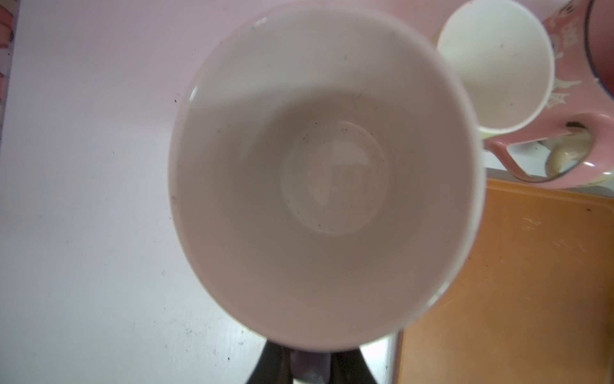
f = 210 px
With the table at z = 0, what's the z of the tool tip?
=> 0.134 m
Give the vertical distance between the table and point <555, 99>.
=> 0.097 m
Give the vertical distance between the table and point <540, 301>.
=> 0.000 m
